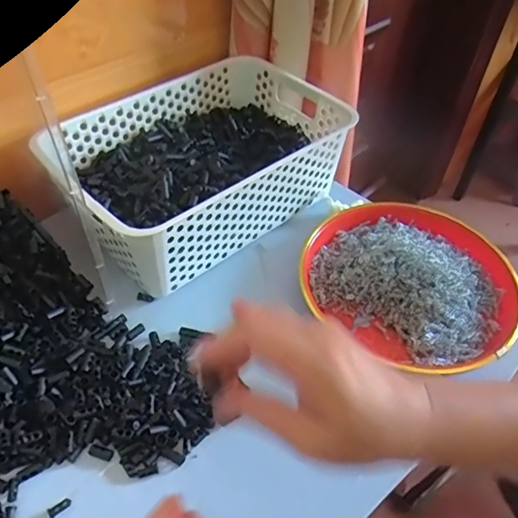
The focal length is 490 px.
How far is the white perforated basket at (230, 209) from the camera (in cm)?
56.0
